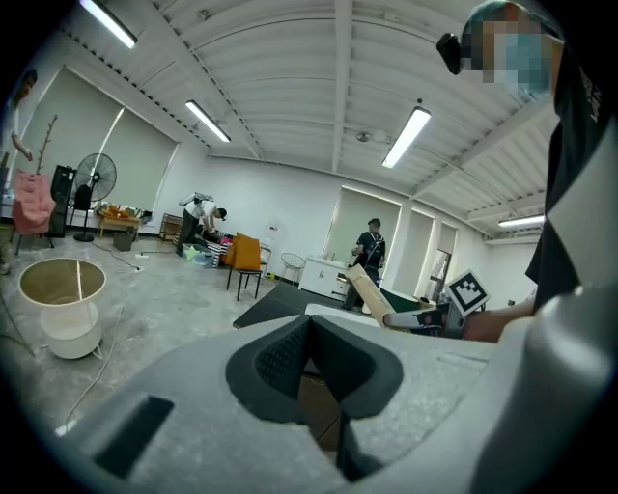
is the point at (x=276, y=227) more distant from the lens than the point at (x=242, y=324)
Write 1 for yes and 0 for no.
1
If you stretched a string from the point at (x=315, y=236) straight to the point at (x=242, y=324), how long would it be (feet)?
9.9 feet
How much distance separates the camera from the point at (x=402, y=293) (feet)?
10.5 feet
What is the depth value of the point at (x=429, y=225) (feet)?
10.6 feet
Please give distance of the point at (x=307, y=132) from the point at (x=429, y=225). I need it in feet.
12.1 feet
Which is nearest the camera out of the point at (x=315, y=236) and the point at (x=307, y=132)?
the point at (x=307, y=132)
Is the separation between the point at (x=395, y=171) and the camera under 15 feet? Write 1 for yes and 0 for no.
1
